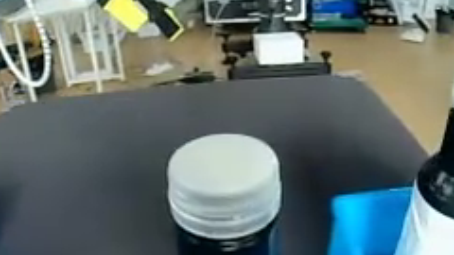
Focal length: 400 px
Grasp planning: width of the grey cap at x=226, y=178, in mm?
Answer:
Close to 38 mm.
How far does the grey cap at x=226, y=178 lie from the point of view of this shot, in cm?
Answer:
Around 13.2 cm.
